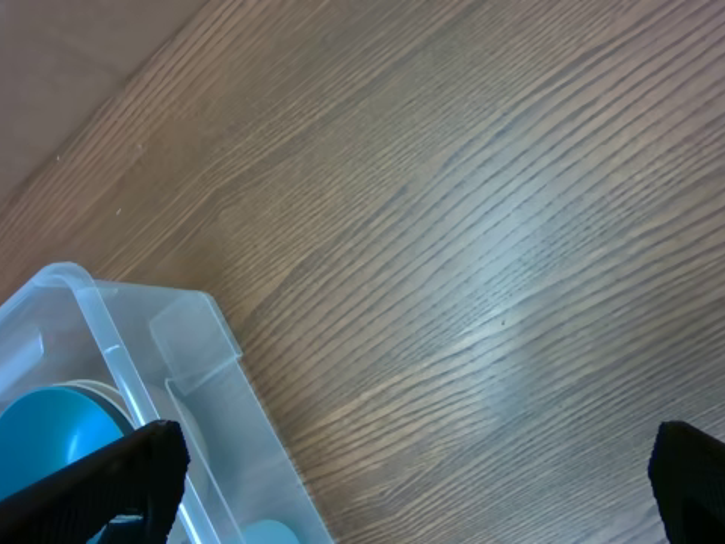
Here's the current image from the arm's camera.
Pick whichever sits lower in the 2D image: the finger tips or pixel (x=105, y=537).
pixel (x=105, y=537)
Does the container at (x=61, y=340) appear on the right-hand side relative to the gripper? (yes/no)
no
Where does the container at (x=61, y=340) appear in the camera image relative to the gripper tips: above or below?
above
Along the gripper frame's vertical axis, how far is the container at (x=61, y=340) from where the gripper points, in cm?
13.4 cm down
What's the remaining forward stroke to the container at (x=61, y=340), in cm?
24.5 cm
